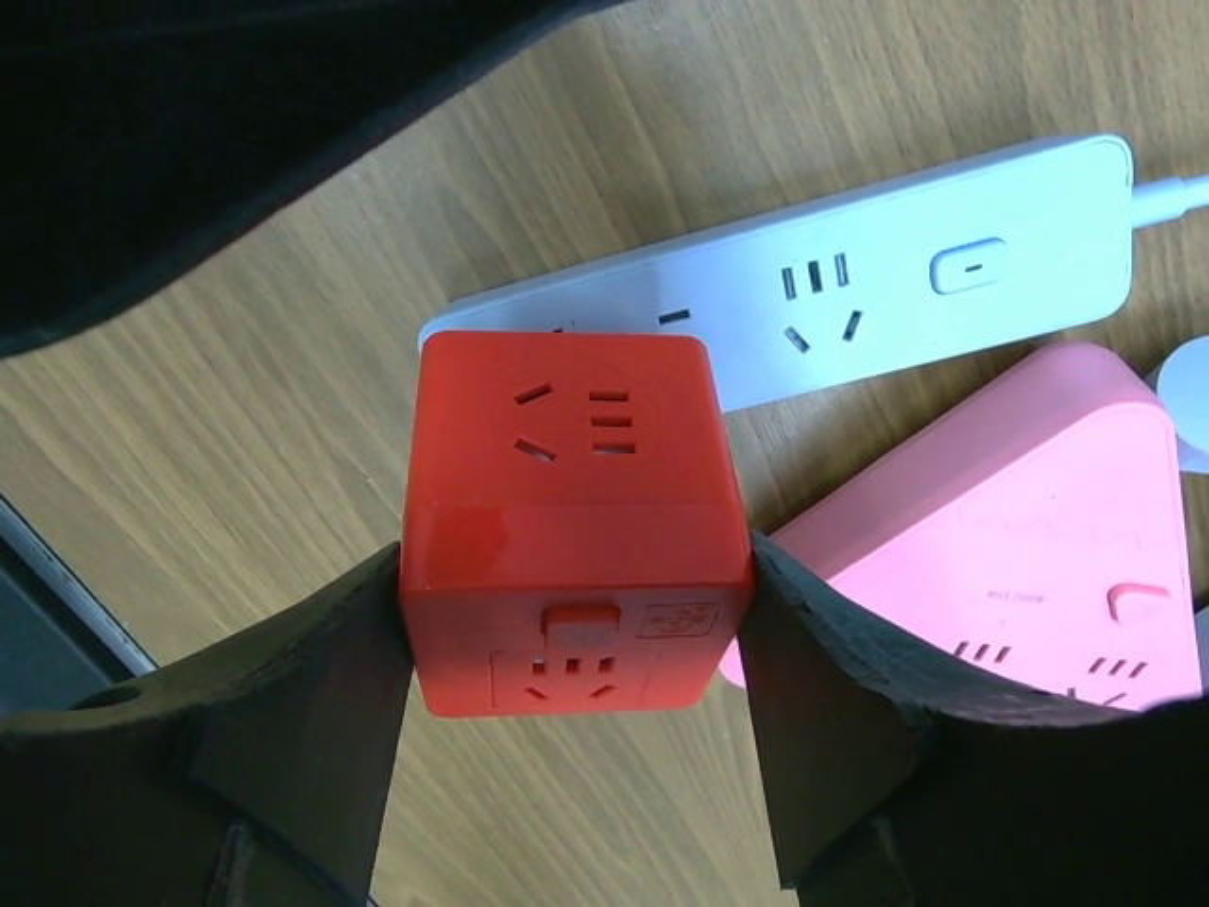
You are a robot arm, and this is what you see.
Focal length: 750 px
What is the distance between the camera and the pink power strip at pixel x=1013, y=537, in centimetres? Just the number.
19.1

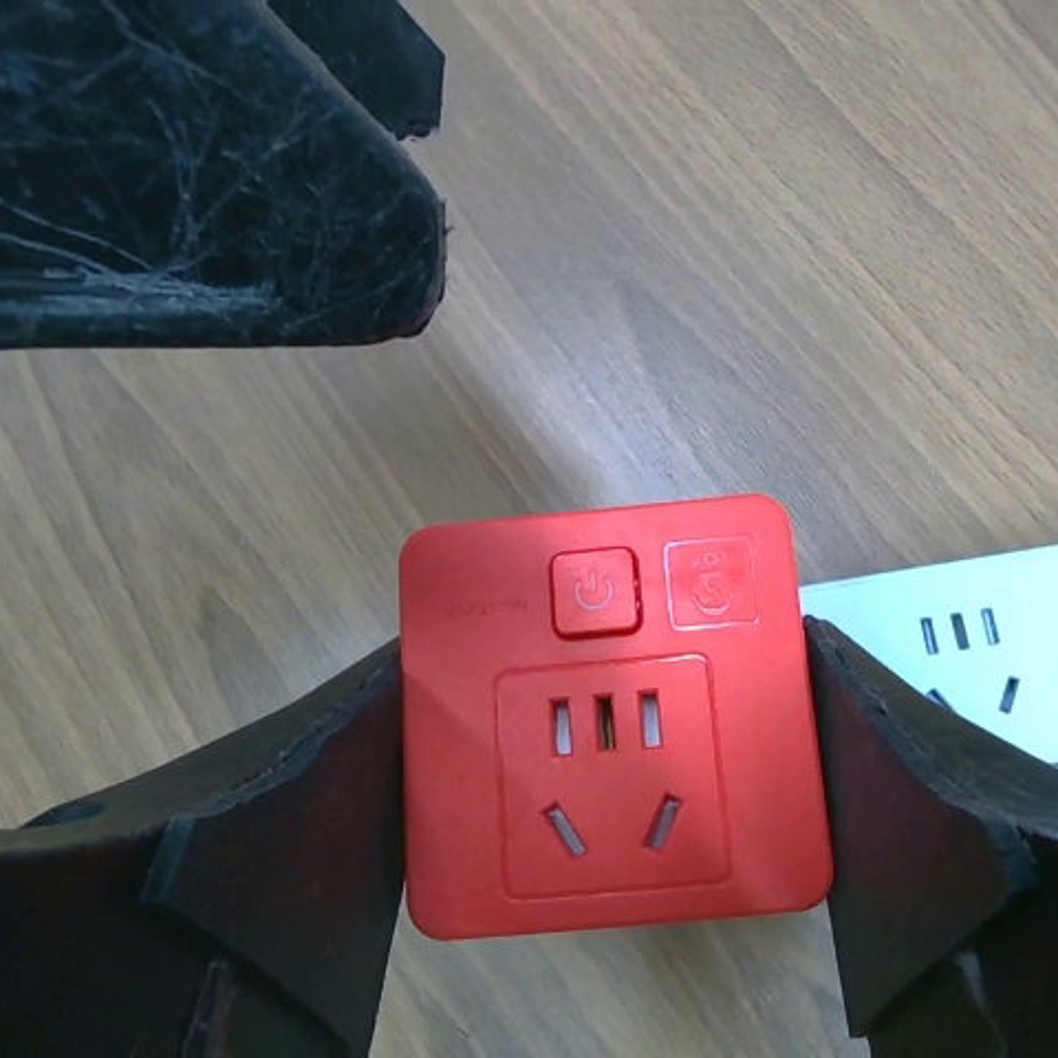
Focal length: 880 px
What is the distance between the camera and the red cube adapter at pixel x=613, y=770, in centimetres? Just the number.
11.4

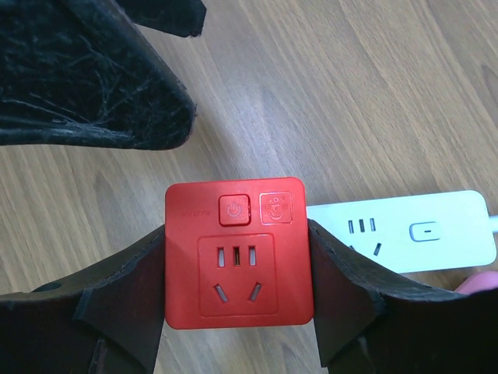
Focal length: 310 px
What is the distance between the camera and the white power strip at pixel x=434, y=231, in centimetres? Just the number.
17.6

